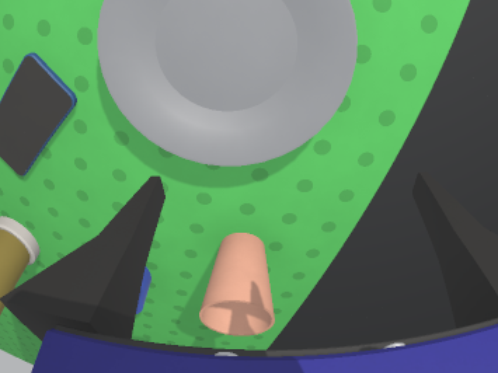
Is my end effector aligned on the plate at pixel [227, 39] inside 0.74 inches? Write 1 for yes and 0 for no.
0
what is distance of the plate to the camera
10.2 inches
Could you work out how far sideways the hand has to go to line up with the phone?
10.2 inches left
